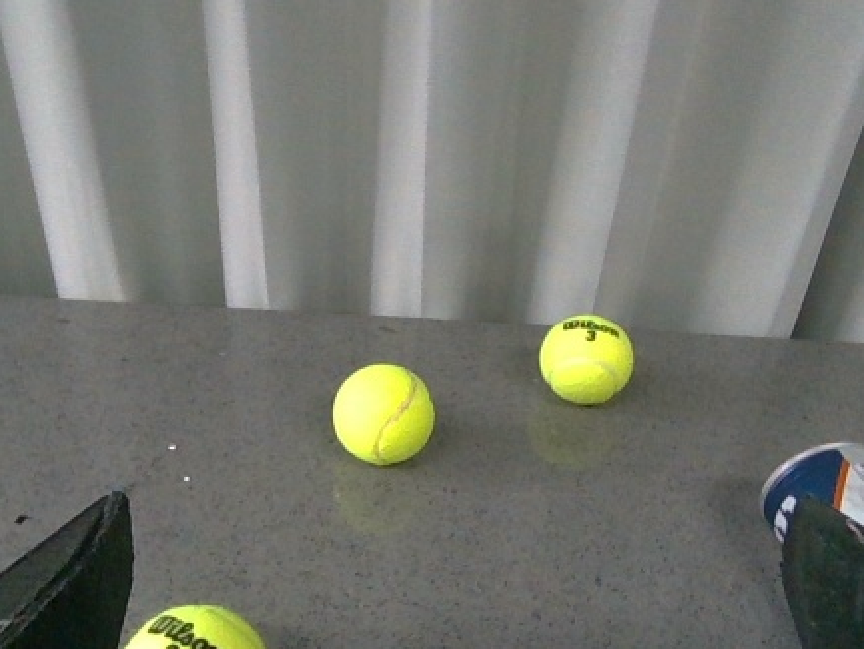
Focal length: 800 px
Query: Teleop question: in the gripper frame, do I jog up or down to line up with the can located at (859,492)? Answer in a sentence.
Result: Go down.
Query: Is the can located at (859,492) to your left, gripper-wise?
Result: no
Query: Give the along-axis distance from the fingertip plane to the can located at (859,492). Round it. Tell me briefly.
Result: 22 cm in the pointing direction.
